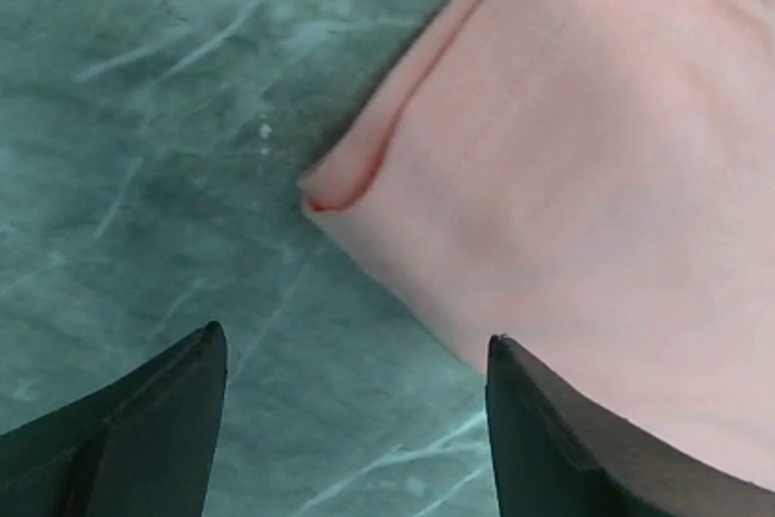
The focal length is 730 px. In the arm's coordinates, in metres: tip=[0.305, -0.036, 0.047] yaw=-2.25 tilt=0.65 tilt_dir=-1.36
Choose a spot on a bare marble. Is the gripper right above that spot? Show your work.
Bare marble: pixel (84, 28)
Where the gripper would land: (296, 282)
Error right in the picture ≈ -0.040 m
Error up in the picture ≈ 0.061 m
Picture right, in the arm's axes = (cos(yaw), sin(yaw)) = (cos(-2.25), sin(-2.25)) = (-0.628, -0.778)
Picture up, in the arm's axes = (-sin(yaw), cos(yaw)) = (0.778, -0.628)
Move = error right × picture right + error up × picture up = -0.040 × (-0.628, -0.778) + 0.061 × (0.778, -0.628) = (0.073, -0.007) m
Goal = tip + move = (0.305, -0.036) + (0.073, -0.007) = (0.378, -0.043) m
Distance to move = √(0.073² + (-0.007)²) = 0.073 m
Lined up (within 0.02 m)? 0.073 ≥ 0.02, so no
